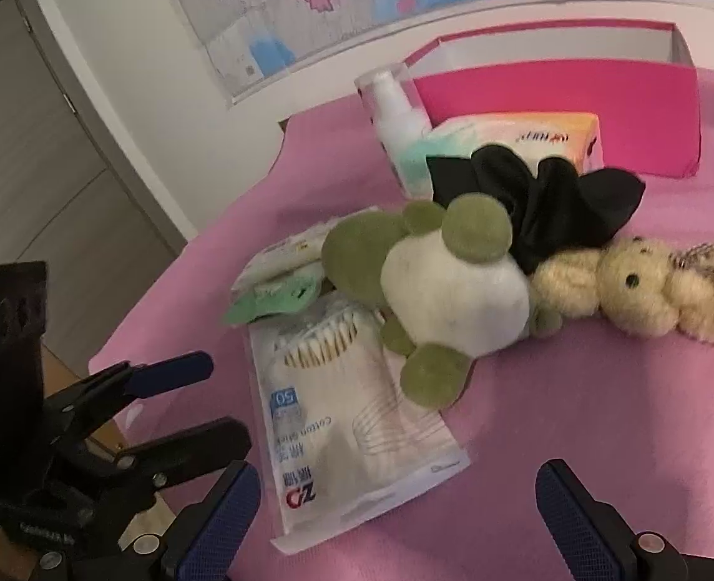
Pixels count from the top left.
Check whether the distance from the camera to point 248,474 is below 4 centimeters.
nope
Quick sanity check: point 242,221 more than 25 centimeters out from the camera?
yep
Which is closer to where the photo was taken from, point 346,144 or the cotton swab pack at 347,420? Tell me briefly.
the cotton swab pack at 347,420
